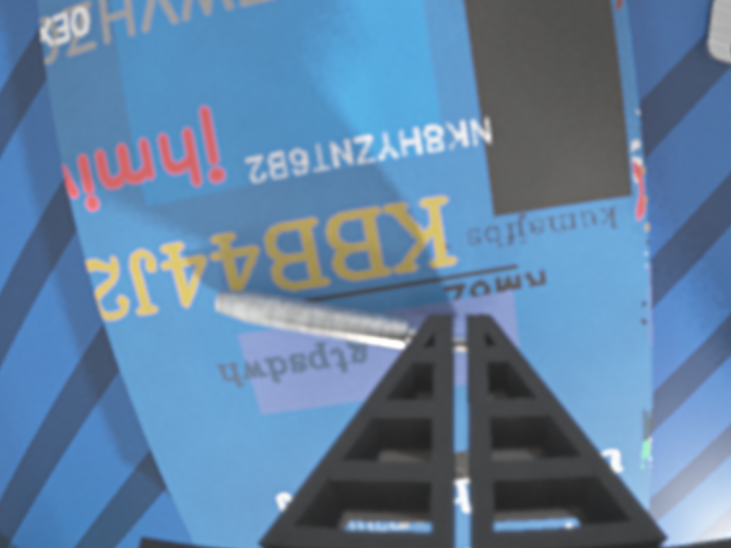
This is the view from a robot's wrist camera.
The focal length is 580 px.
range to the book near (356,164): 0.12 m
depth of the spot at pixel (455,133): 0.11 m
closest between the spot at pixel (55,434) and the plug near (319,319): the plug near (319,319)
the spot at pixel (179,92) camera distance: 0.11 m
